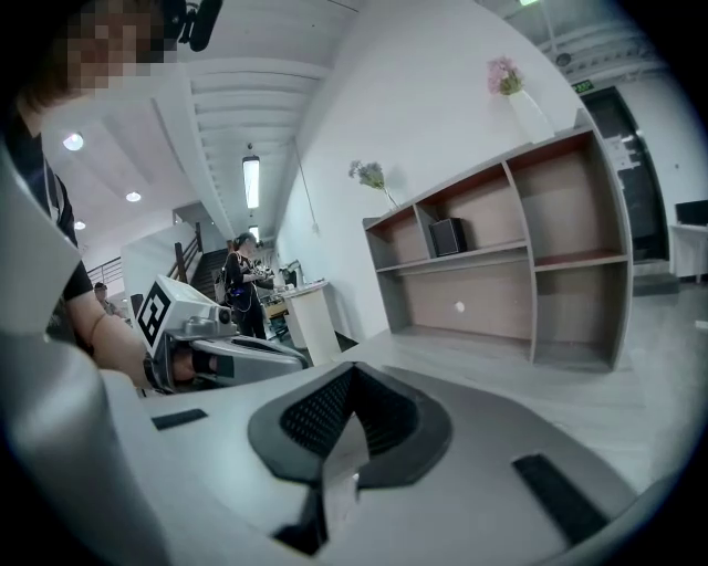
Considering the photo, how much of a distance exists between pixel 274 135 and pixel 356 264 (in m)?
1.593

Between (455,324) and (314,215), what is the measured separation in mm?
1313

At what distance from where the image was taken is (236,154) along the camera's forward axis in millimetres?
1286

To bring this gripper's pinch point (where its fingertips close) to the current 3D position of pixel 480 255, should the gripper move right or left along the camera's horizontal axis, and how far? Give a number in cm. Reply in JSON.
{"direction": "right", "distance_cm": 35.6}

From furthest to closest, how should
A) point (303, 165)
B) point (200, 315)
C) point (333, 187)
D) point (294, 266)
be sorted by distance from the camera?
point (294, 266) > point (303, 165) > point (333, 187) > point (200, 315)

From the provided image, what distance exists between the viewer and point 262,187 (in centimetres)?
198.7

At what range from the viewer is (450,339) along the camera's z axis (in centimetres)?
49.2

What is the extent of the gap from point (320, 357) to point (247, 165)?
1.848 m

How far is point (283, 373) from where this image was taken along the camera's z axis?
0.341 ft

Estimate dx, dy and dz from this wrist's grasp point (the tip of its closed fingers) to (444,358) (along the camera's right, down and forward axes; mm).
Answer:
(263, 167, 310)

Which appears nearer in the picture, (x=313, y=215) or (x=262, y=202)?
(x=313, y=215)

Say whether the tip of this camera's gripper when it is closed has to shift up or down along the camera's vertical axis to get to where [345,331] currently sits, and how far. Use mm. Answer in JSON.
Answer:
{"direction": "down", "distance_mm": 400}

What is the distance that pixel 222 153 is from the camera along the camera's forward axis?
1.190 metres

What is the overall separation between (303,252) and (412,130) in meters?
1.634

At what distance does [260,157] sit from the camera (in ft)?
4.836

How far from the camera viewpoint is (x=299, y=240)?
189.5cm

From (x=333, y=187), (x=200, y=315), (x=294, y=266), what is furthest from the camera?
(x=294, y=266)

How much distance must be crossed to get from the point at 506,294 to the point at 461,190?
1.016ft

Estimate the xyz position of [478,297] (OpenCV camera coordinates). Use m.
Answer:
(0.381, 0.051, 0.442)

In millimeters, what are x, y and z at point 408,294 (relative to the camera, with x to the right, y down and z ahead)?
(232, 56, 686)

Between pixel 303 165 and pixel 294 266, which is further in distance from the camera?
pixel 294 266

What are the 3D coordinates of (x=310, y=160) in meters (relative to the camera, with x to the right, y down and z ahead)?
(-0.359, -0.998, 1.191)

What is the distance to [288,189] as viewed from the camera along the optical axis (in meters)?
1.833

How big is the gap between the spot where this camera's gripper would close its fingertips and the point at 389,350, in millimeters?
503

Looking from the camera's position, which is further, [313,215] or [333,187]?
[313,215]

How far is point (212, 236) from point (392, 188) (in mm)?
4371

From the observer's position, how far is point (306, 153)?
1211 mm
